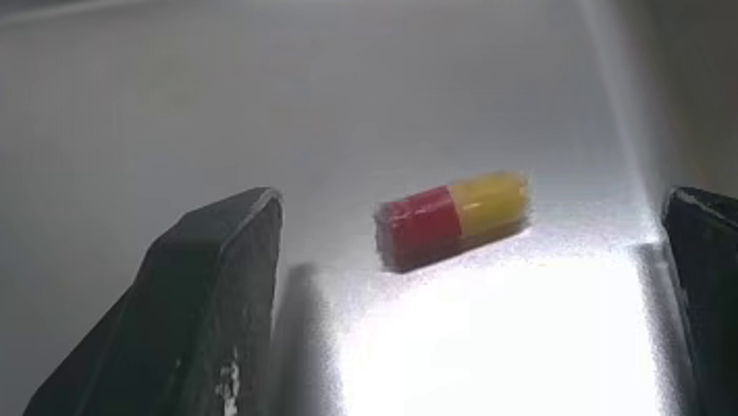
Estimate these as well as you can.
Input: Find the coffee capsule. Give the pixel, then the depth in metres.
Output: I can't tell, because I don't see any coffee capsule.
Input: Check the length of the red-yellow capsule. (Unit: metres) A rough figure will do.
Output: 0.02 meters or so.
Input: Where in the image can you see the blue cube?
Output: I can't answer that: there isn't a blue cube in the photo.
